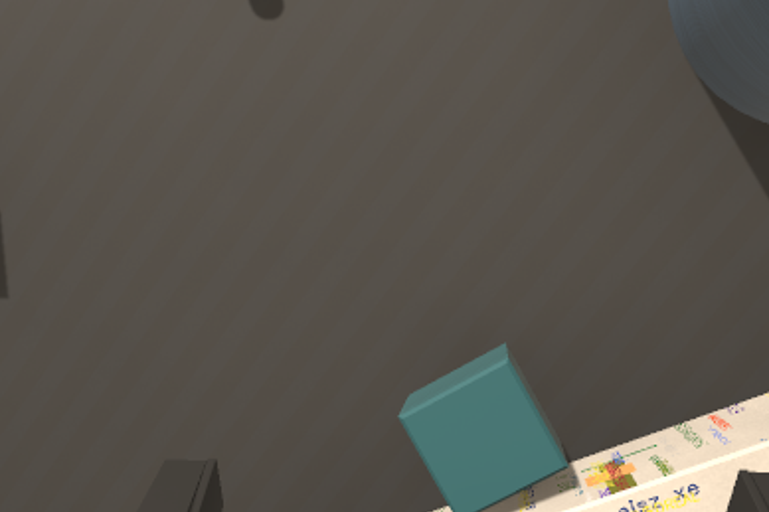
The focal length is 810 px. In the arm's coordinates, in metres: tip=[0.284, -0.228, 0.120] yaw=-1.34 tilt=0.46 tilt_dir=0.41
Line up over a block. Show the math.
Block: pixel (483, 433)
Going straight down, the gripper lands at: (477, 431)
Error right in the image ≈ 0.001 m
Error up in the image ≈ 0.000 m
Image right, in the arm's axes = (cos(yaw), sin(yaw)) = (cos(-1.34), sin(-1.34)) = (0.229, -0.973)
Image up, in the arm's axes = (-sin(yaw), cos(yaw)) = (0.973, 0.229)
Move = error right × image right + error up × image up = 0.001 × (0.229, -0.973) + 0.000 × (0.973, 0.229) = (0.000, -0.001) m
Target = tip + move = (0.284, -0.228) + (0.000, -0.001) = (0.284, -0.229) m
Length of the move = √(0.000² + (-0.001)²) = 0.001 m
Lined up before moving (within 0.02 m)? 0.001 < 0.02, so yes
